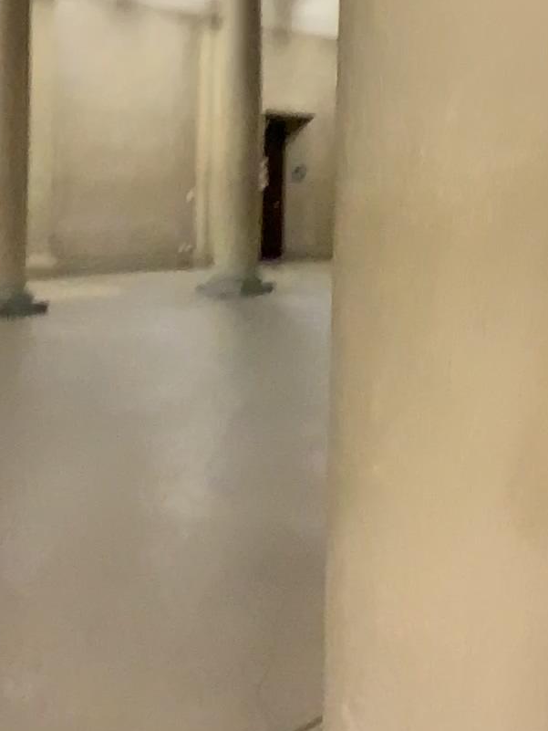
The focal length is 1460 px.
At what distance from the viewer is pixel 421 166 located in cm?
248

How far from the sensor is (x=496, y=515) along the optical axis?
2.54 meters

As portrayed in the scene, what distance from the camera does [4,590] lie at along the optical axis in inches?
195

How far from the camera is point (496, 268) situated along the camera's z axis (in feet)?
8.14

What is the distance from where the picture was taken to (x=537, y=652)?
8.49 ft

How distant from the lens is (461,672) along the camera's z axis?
8.48ft

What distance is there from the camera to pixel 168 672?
4.31 m

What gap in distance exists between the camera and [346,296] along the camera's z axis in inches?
103
